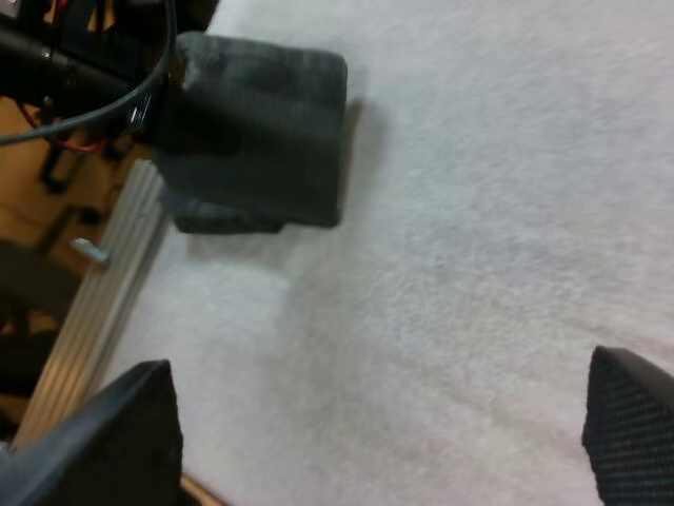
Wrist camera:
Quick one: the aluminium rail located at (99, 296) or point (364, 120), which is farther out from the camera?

The aluminium rail located at (99, 296).

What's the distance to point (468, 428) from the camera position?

Looks like 41.1 centimeters.

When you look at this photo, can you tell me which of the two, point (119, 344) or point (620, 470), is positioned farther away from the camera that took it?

Looks like point (119, 344).

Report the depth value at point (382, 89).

Close to 55.0 centimeters.

